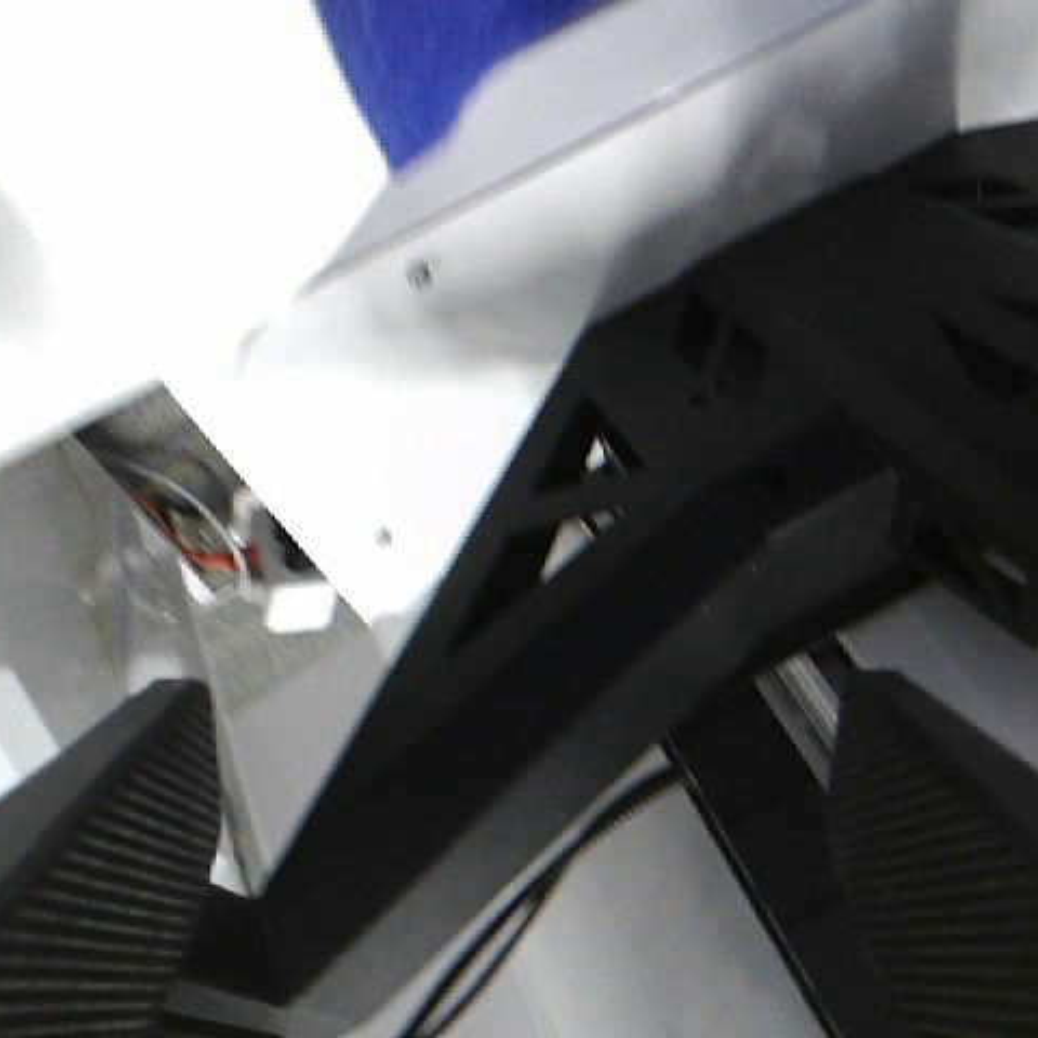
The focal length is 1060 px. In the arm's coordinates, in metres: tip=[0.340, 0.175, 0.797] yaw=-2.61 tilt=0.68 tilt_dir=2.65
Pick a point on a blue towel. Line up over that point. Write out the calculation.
Blue towel: at (414, 55)
Going straight down, the gripper lands at: (352, 367)
Gap right in the picture ~ 0.013 m
Gap up in the picture ~ 0.046 m
Picture right, in the arm's axes = (cos(yaw), sin(yaw)) = (cos(-2.61), sin(-2.61)) = (-0.862, -0.507)
Picture up, in the arm's axes = (-sin(yaw), cos(yaw)) = (0.507, -0.862)
Move = gap right * picture right + gap up * picture up = 0.013 * (-0.862, -0.507) + 0.046 * (0.507, -0.862) = (0.012, -0.046) m
Goal = tip + move = (0.340, 0.175) + (0.012, -0.046) = (0.352, 0.129) m
Distance to move = sqrt(0.012**2 + (-0.046)**2) = 0.048 m
Lined up before the move (within 0.02 m)? 0.048 >= 0.02, so no
